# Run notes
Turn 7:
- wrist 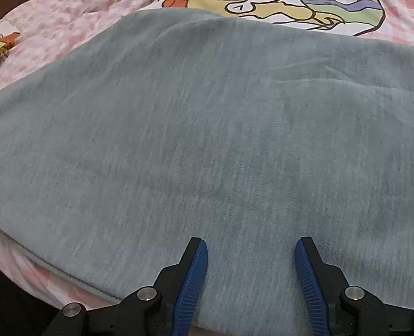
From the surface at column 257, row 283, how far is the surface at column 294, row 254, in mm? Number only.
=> 22
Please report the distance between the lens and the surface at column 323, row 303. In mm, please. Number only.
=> 67
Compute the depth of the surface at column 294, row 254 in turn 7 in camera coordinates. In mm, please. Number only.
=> 110
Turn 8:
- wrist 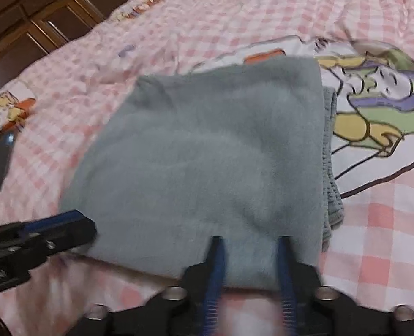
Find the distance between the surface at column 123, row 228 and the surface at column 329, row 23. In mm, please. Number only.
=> 383
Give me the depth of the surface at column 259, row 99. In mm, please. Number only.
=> 190
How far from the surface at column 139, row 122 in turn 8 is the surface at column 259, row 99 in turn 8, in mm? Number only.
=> 130
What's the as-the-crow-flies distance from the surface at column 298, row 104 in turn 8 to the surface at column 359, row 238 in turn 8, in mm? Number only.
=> 92
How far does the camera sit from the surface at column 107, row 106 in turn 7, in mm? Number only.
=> 182
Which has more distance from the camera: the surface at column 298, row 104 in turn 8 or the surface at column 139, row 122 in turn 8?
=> surface at column 139, row 122 in turn 8
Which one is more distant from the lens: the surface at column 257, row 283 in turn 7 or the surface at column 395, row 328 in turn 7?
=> surface at column 257, row 283 in turn 7
